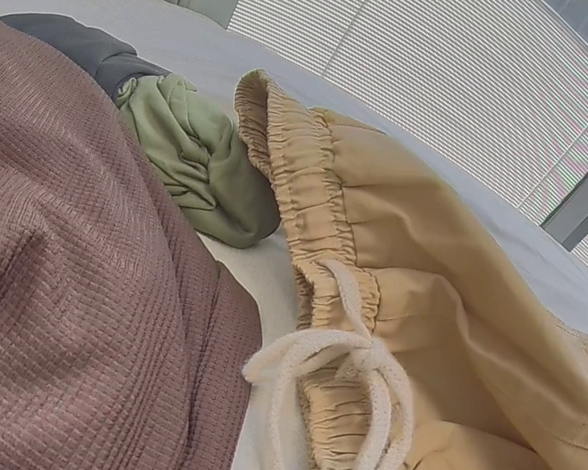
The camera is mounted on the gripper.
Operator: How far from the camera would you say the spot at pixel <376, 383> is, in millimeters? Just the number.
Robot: 120
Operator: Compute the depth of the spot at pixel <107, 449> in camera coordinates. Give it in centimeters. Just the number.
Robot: 7.9
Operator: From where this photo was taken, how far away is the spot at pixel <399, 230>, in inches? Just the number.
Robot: 5.9
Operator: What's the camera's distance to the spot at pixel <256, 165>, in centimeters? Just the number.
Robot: 20.4
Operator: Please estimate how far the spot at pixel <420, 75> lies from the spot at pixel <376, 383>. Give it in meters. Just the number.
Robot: 1.220
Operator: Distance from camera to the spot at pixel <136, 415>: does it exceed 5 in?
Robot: Nope.
